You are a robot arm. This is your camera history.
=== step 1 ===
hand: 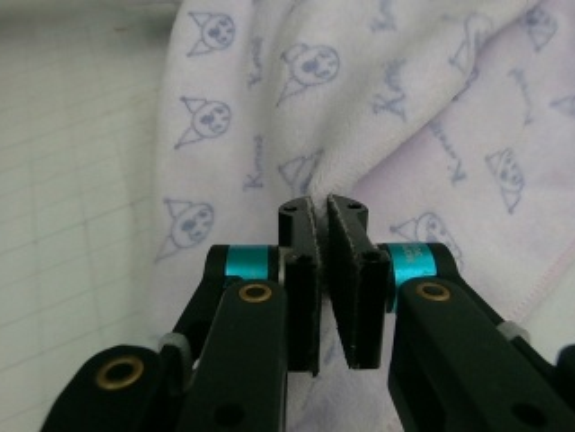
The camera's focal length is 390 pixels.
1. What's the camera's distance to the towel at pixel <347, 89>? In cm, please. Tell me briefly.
Close to 16.2 cm.
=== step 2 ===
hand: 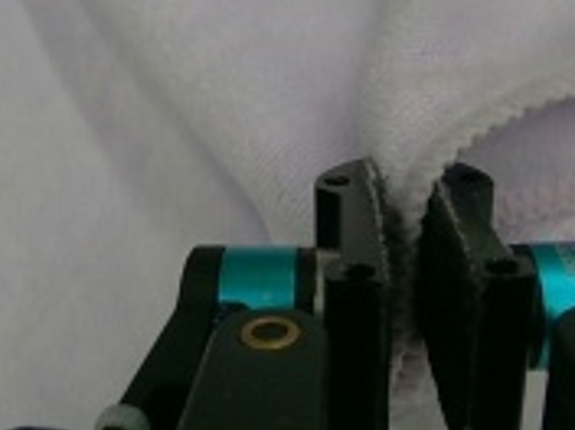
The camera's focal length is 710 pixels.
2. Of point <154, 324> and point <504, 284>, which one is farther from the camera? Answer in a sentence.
The farther one is point <154, 324>.
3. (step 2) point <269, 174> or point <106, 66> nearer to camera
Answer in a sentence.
Point <269, 174> is closest.
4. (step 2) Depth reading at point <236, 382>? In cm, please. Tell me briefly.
6.5 cm from the camera.
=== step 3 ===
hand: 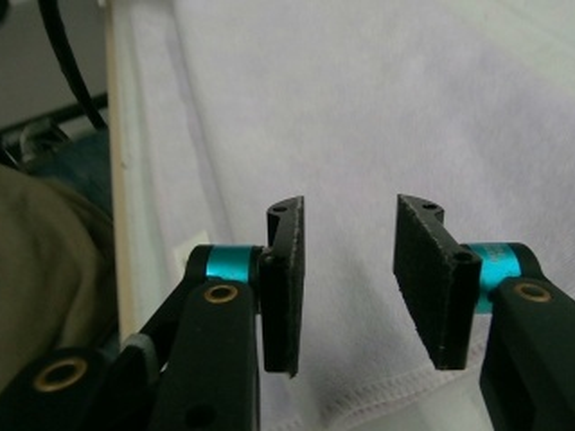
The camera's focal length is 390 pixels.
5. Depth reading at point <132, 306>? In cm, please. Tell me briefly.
Maybe 17.9 cm.
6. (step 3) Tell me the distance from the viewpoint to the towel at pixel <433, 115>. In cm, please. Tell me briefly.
Roughly 20.6 cm from the viewpoint.
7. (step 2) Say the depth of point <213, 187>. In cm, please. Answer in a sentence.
It's roughly 14.8 cm from the lens.
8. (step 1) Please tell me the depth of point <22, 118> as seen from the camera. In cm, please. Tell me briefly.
24.0 cm from the camera.
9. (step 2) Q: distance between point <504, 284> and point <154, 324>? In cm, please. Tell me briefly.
Around 8.3 cm.
